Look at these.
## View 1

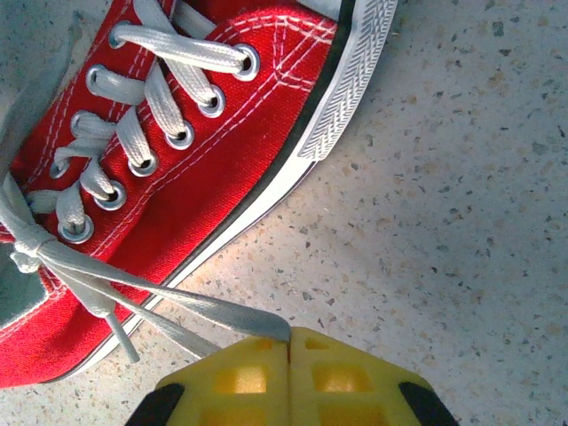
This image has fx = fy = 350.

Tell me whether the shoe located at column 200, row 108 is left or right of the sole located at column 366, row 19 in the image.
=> Left
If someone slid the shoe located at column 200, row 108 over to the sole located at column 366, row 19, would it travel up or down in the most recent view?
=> Up
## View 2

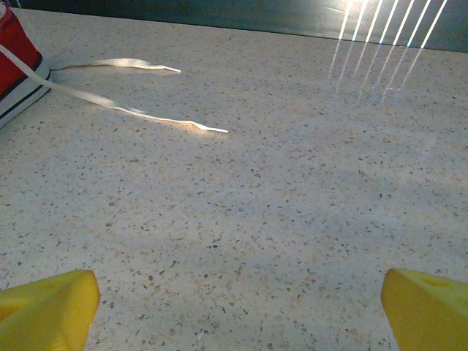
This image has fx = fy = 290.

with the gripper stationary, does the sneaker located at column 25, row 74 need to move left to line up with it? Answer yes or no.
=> No
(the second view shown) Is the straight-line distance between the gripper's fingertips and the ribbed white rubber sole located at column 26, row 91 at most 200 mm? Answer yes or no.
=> No
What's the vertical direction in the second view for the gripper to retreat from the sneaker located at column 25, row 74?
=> Down
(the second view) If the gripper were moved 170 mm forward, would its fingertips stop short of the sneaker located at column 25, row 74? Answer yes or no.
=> Yes
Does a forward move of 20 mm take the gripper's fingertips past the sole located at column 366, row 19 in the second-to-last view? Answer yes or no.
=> No
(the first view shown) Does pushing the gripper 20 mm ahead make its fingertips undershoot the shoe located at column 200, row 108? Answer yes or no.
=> Yes
